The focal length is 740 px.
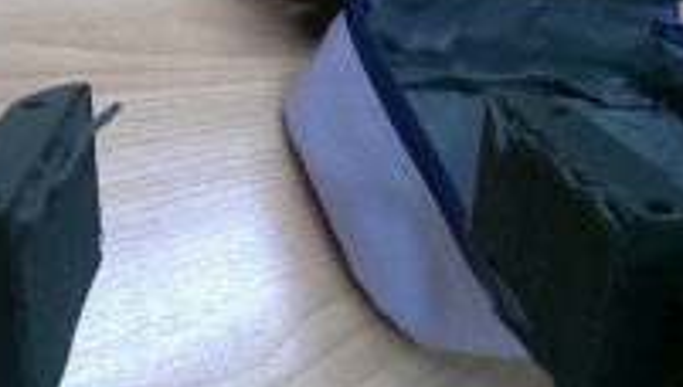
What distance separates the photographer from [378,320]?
0.216 m

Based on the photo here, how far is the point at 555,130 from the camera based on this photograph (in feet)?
0.320

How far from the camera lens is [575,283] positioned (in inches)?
3.50

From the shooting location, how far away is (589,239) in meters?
0.085

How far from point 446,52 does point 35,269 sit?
0.226 meters

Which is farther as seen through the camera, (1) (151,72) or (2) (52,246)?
(1) (151,72)

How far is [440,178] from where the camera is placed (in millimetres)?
195

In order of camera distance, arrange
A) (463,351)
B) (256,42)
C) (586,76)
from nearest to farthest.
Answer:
(463,351) < (256,42) < (586,76)

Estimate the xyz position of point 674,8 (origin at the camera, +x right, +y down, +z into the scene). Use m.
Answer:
(0.143, -0.081, 0.337)

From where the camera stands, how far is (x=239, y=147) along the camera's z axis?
22.4cm

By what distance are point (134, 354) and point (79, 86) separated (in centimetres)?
9.0

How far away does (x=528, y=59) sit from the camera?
1.014ft

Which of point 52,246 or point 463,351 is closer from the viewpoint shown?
point 52,246

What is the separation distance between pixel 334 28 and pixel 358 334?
3.79 inches

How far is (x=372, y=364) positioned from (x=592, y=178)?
13.1 cm

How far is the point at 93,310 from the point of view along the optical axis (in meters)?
0.173

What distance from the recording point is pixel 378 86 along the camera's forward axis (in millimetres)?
211

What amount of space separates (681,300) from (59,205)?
0.069 metres

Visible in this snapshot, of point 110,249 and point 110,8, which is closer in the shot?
point 110,249

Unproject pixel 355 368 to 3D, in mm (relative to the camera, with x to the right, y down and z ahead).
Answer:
(3, 47, 202)

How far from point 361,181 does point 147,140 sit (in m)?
0.062

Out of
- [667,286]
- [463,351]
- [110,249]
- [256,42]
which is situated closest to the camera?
[667,286]

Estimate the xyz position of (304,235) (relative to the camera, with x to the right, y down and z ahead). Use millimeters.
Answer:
(-12, 12, 219)
